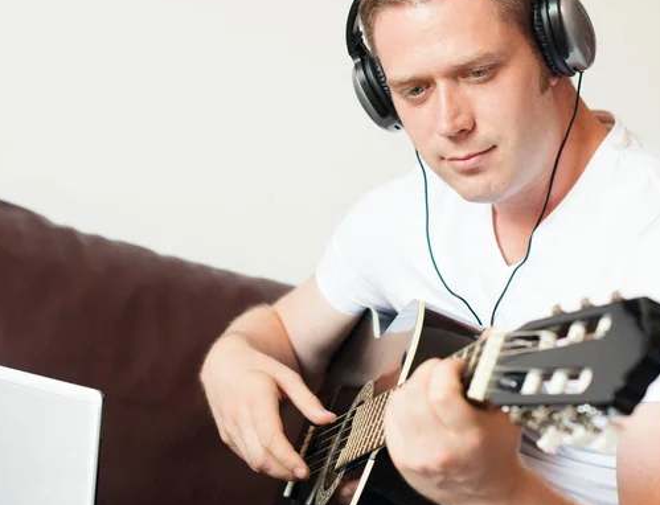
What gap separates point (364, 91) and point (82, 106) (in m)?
0.70

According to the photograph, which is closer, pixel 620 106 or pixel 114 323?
pixel 114 323

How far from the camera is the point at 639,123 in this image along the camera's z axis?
193 centimetres

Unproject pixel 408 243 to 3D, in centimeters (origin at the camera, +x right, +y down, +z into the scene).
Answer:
(11, -1, 146)

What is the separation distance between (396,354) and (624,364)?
62cm

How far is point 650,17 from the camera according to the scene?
1.91m

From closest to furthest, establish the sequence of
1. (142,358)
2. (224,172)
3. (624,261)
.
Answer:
(624,261) < (142,358) < (224,172)

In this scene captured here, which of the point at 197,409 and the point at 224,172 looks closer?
the point at 197,409

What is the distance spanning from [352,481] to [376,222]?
47 cm

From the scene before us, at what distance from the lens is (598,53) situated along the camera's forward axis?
1914 millimetres

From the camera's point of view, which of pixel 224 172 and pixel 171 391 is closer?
pixel 171 391

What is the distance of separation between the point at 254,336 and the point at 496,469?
2.54 ft

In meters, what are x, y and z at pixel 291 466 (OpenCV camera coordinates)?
(-0.05, 0.28, 1.32)

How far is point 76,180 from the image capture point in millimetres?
1824

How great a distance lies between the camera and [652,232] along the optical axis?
1.10 m

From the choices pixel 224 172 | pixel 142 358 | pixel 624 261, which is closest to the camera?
pixel 624 261

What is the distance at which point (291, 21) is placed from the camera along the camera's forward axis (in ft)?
6.07

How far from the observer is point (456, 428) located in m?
0.77

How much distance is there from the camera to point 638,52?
1914 millimetres

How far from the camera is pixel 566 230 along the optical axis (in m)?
1.22

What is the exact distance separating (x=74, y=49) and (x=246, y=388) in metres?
0.76

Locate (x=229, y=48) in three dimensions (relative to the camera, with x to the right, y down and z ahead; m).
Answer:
(-0.18, -0.37, 1.84)

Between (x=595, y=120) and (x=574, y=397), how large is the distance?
70 centimetres
